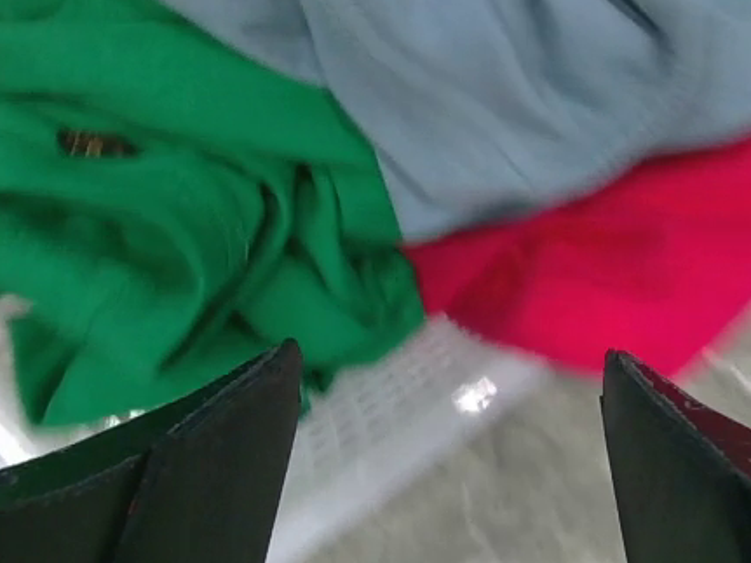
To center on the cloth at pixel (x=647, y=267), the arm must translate right.
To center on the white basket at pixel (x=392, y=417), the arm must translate left.
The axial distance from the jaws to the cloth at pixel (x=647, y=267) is 2 inches.
